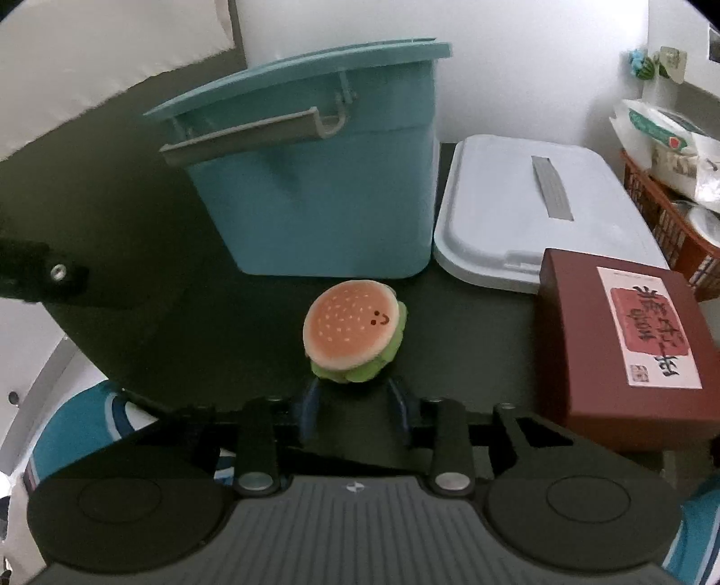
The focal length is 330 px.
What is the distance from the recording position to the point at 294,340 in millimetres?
199

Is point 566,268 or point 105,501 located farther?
point 566,268

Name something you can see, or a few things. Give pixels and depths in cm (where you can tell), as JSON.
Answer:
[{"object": "orange basket", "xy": [675, 234]}, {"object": "plush burger", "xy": [349, 330], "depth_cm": 15.8}, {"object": "dark red box", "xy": [630, 352], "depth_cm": 10.7}, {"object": "teal bin", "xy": [314, 189], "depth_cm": 17.3}]

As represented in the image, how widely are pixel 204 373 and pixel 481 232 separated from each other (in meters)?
0.204

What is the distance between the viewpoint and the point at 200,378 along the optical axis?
0.190m

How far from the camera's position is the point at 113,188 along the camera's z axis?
0.697 feet

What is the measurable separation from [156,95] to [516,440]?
1.259ft

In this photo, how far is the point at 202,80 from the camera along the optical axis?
29.7cm

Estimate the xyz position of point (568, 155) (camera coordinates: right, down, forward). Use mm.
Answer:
(240, -170, 295)

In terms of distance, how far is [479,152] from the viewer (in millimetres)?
313

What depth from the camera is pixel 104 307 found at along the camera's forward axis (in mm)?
203

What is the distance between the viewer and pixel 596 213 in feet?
0.697

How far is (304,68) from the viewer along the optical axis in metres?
0.115

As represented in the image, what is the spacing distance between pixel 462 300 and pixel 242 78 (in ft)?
0.572

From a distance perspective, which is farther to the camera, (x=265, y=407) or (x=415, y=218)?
(x=415, y=218)

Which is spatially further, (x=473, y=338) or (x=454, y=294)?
(x=454, y=294)

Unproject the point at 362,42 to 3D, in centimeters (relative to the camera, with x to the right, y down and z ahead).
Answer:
(0.9, -36.5, 35.8)

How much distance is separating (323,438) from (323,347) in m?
0.045
